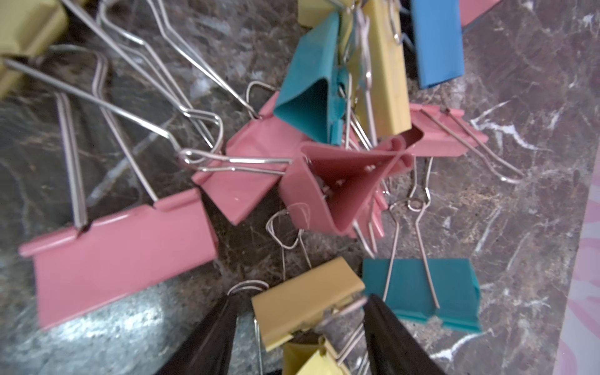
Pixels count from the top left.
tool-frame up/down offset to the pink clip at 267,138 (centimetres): 6.7 up
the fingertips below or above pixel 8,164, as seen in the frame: below
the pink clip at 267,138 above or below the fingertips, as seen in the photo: above
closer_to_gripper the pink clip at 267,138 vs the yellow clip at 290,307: yellow clip
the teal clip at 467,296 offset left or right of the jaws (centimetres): 6.6 right
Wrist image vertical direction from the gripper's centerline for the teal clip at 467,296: up
